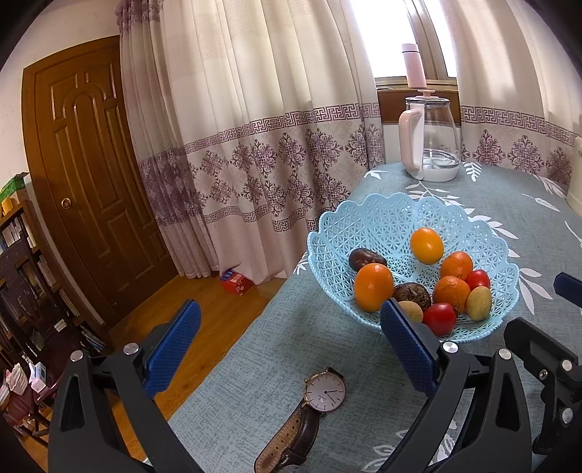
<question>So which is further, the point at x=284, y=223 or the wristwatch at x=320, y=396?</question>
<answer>The point at x=284, y=223.</answer>
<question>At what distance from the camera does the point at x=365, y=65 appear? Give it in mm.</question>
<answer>507 mm.</answer>
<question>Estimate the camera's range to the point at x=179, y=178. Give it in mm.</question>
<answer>1187 mm.</answer>
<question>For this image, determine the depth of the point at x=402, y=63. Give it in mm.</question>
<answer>561 mm.</answer>
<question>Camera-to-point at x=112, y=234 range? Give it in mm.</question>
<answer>1177 mm.</answer>
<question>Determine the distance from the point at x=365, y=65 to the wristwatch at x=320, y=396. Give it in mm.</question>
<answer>776 mm.</answer>
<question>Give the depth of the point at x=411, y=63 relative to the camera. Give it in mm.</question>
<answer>453 mm.</answer>
